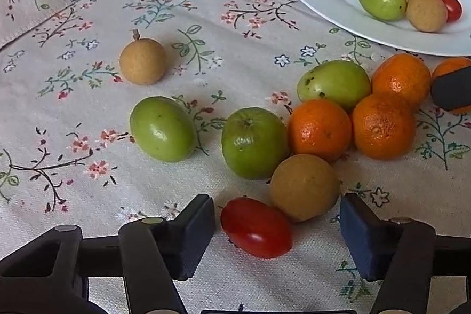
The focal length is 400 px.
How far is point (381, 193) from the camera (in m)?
0.175
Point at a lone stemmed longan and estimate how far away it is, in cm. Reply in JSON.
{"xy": [142, 60], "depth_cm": 20.4}
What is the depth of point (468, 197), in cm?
17.2
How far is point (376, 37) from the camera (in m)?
0.233
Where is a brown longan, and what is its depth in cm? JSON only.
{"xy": [304, 187], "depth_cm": 15.4}
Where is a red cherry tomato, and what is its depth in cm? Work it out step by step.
Pixel: (257, 227)
Opposite edges: (246, 253), (267, 204)
Size in the image = √((267 - 246)² + (253 - 204)²) = 53 px
Real size ≈ 2.1 cm
Distance = focal length · real size / size in the image = 400 · 2.1 / 53 = 15.8 cm
